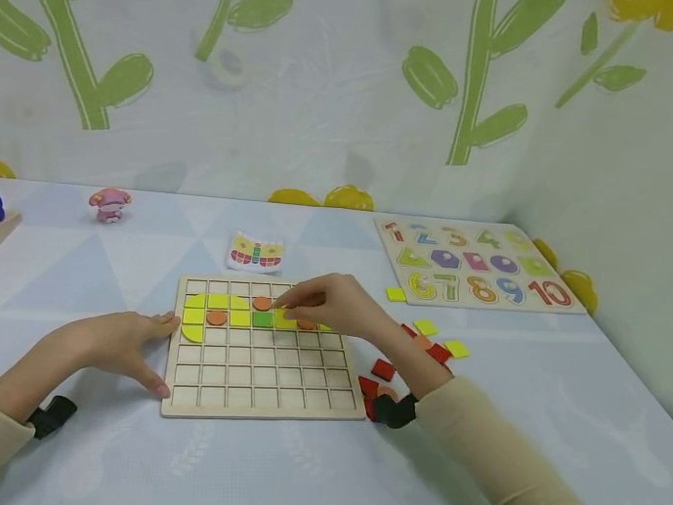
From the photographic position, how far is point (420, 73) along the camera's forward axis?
722mm

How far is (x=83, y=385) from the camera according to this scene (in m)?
0.449

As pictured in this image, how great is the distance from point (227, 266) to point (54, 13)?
44.0cm

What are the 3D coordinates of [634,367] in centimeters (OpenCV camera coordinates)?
(40.3, 17.4, 68.9)

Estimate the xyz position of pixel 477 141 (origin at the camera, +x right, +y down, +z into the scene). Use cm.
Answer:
(23.8, -21.3, 81.9)

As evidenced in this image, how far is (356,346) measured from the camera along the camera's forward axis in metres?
0.590

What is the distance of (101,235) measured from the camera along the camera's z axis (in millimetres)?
637

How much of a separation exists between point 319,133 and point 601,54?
1.527ft

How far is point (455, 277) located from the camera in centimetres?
75.0

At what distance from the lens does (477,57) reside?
71.9 centimetres

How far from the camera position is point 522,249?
0.862 m

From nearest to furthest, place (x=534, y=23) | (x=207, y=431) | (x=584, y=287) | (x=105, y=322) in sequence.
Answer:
(x=105, y=322) → (x=207, y=431) → (x=534, y=23) → (x=584, y=287)

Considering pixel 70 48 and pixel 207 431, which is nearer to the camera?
pixel 207 431

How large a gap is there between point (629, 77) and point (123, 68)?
760mm

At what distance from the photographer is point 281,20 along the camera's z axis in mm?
623

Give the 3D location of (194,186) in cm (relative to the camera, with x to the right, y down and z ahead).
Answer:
(-24.7, -12.6, 76.8)

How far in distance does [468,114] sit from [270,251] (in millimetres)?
415

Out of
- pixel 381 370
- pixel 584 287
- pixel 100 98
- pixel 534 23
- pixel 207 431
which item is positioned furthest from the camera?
pixel 584 287

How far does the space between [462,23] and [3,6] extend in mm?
628

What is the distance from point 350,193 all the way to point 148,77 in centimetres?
40.0

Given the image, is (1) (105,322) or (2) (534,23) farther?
(2) (534,23)

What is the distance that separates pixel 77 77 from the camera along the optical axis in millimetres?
614

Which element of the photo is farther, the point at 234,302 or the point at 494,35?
the point at 494,35
